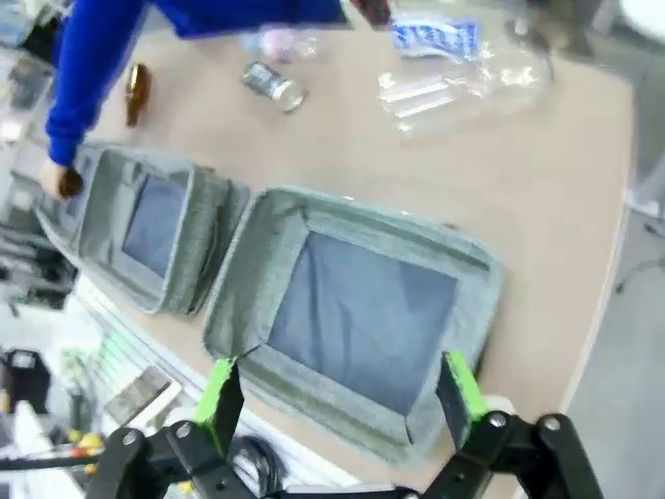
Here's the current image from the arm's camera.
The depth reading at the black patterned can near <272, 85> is 52 cm.
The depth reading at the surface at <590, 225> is 35 cm.
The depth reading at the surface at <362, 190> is 47 cm.
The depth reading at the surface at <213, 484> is 7 cm.
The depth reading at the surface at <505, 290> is 38 cm.
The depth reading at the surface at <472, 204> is 41 cm.
